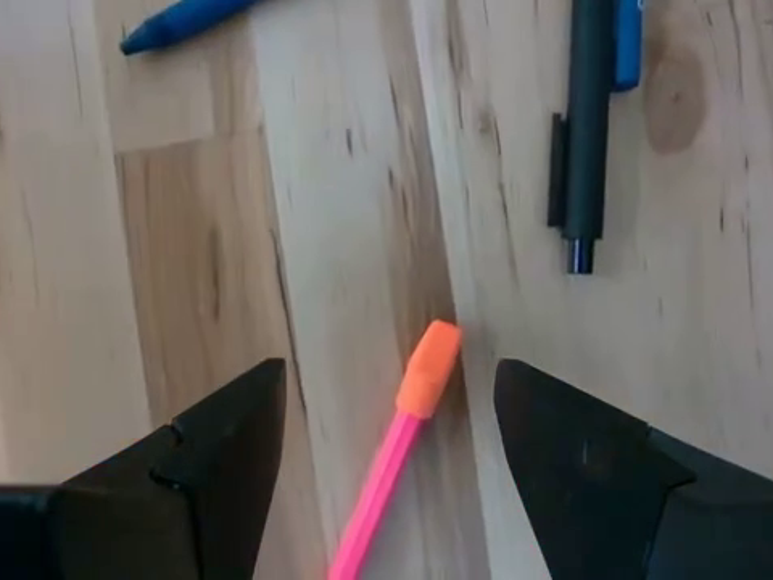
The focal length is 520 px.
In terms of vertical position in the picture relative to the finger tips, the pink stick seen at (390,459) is further down.
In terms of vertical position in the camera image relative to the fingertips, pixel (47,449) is further down.
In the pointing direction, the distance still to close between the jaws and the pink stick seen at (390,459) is 0.8 inches.
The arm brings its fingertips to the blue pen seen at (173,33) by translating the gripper 2.4 inches left, 3.0 inches up and 2.6 inches forward.
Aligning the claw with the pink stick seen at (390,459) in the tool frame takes 0.0 inches left and 1.3 inches down.
